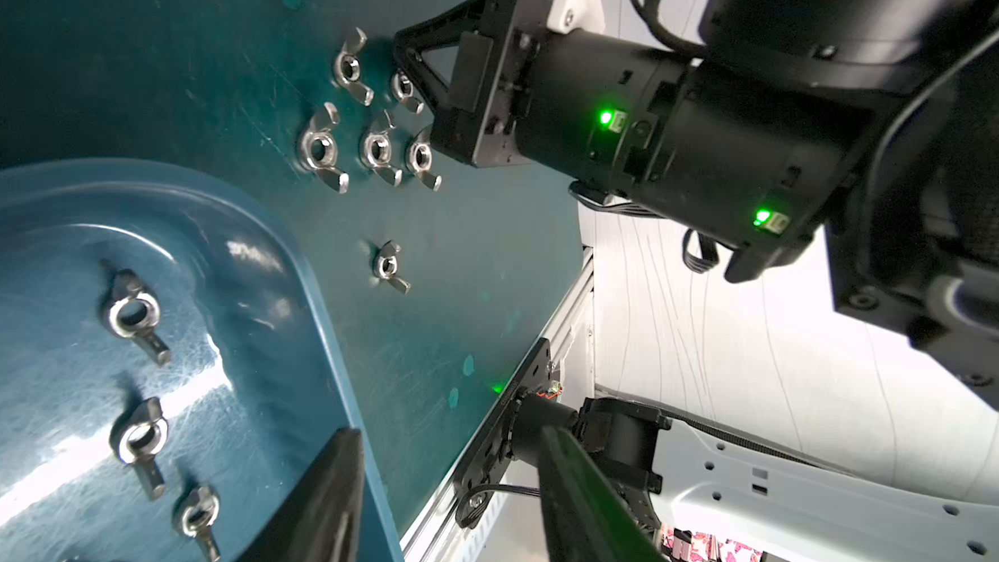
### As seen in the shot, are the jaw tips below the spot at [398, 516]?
no

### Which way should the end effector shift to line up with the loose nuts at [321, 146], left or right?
left

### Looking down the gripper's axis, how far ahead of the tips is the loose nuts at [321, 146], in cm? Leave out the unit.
12.7

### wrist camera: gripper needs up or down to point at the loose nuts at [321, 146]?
up

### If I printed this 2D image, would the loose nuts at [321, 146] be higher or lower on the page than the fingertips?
higher

